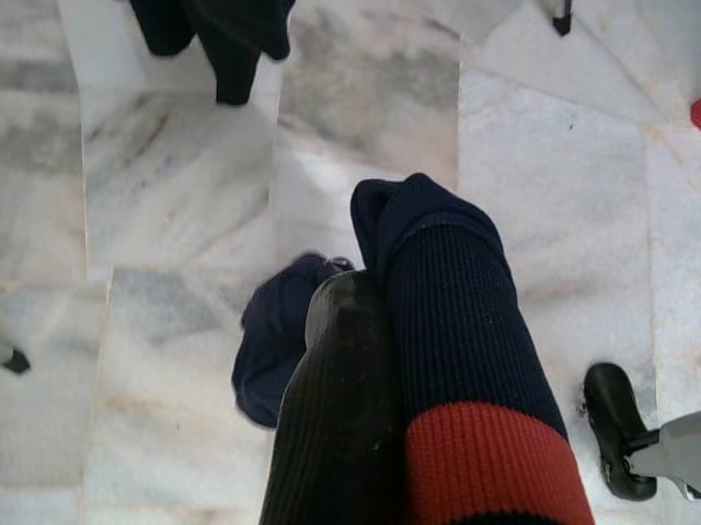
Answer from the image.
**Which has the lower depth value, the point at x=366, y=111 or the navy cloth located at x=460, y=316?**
Going with the navy cloth located at x=460, y=316.

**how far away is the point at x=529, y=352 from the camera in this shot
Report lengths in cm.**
6.4 centimetres from the camera.

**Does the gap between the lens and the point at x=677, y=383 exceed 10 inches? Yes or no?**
yes

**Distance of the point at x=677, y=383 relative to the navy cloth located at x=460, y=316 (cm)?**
Close to 78.4 centimetres.

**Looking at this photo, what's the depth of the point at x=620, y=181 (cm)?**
About 72.1 centimetres from the camera.

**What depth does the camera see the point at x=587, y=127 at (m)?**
Its depth is about 0.734 metres.

